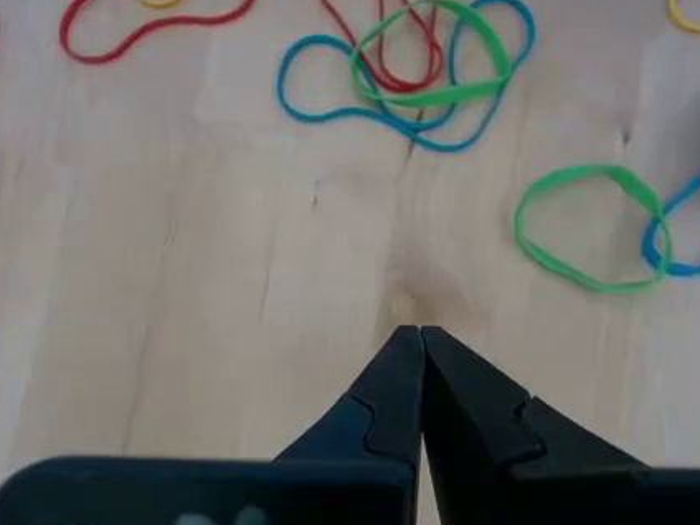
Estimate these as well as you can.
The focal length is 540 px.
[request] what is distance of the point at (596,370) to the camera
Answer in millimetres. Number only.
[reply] 215
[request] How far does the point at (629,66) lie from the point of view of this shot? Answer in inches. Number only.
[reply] 8.9
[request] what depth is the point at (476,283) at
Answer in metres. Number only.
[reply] 0.221
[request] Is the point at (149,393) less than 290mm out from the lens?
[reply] Yes
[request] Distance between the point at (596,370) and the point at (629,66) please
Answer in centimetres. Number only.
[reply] 13.0
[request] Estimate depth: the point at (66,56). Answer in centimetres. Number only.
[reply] 24.1
